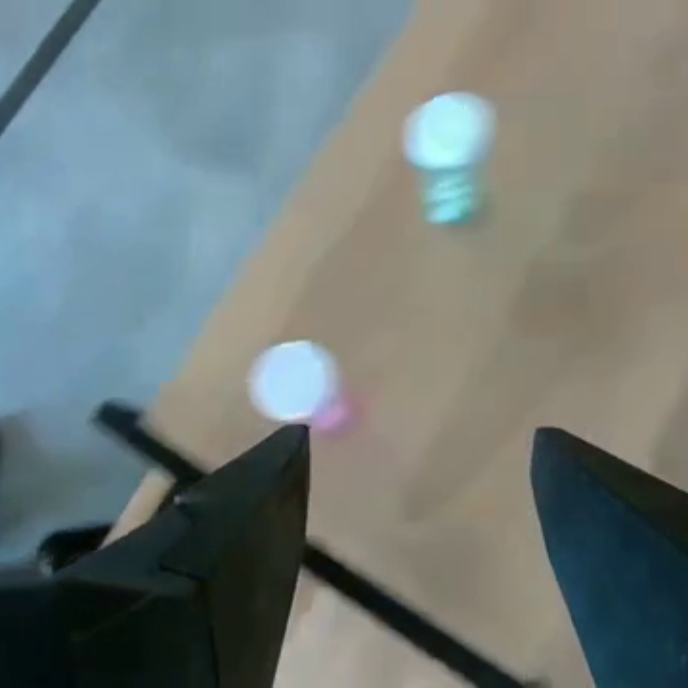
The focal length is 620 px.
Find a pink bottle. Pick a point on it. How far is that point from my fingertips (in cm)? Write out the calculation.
Where the fingertips would meet: pixel (433, 457), depth ≈ 11.0 cm
Pink bottle: pixel (297, 383), depth ≈ 20.7 cm
Forward = object depth - fingertip depth = 20.7 - 11.0 = 9.7 cm
Right of the fingertips ≈ -3.7 cm
Down from the fingertips ≈ -0.8 cm
Distance = √(forward² + right² + down²) = √(9.7² + (-3.7)² + (-0.8)²) = 10.4 cm
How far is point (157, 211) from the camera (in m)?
1.450
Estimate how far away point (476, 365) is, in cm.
26.3
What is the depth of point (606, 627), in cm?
8.1
